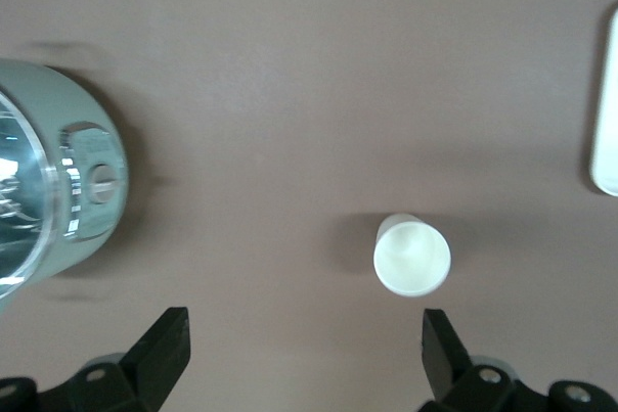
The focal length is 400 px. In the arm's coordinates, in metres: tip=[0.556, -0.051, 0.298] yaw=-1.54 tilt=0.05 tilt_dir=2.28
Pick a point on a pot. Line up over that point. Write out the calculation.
Pot: at (63, 176)
Spot straight below the gripper: (333, 199)
Gap right in the image: about -0.240 m
Gap up in the image: about 0.046 m
Image right, in the arm's axes = (cos(yaw), sin(yaw)) = (cos(-1.54), sin(-1.54)) = (0.031, -1.000)
Image up, in the arm's axes = (-sin(yaw), cos(yaw)) = (1.000, 0.031)
Move = gap right * image right + gap up * image up = -0.240 * (0.031, -1.000) + 0.046 * (1.000, 0.031) = (0.039, 0.241) m
Goal = tip + move = (0.556, -0.051) + (0.039, 0.241) = (0.595, 0.190) m
Length of the move = sqrt(0.039^2 + 0.241^2) = 0.244 m
Lined up to begin with (within 0.02 m)? 0.244 >= 0.02, so no
